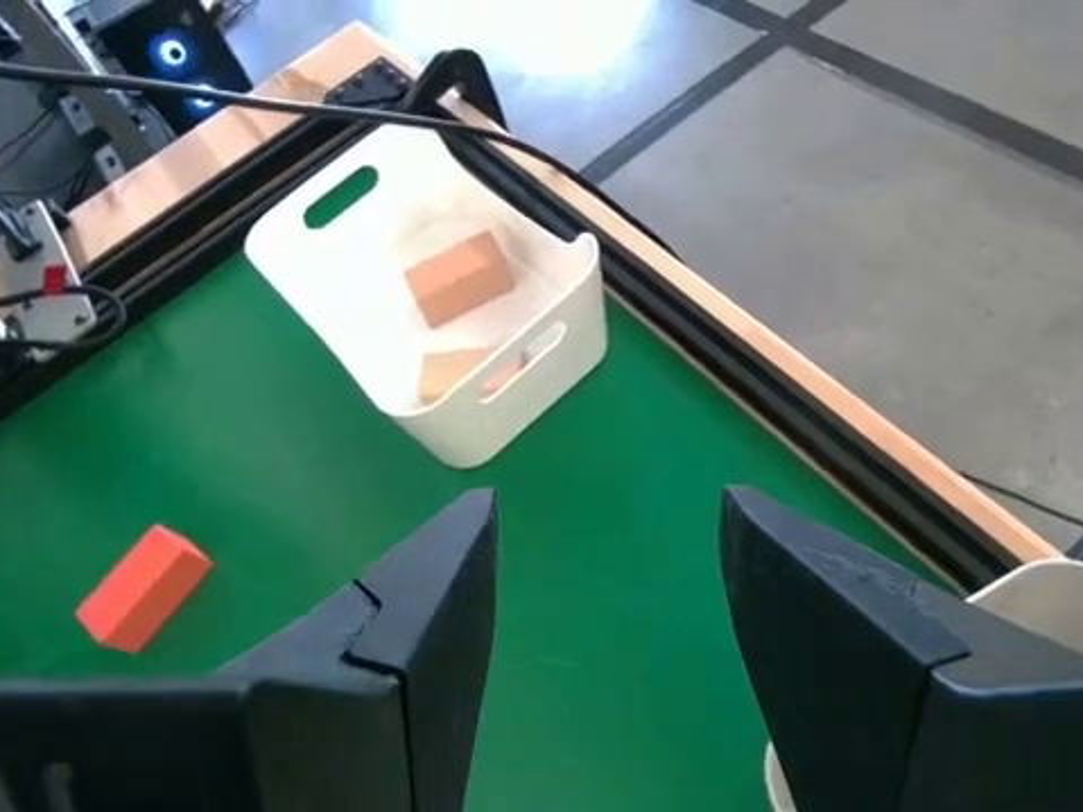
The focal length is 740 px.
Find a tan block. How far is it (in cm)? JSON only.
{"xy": [455, 277], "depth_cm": 44.5}
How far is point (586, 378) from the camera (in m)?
0.429
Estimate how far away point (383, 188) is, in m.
0.473
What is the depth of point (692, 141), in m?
1.647
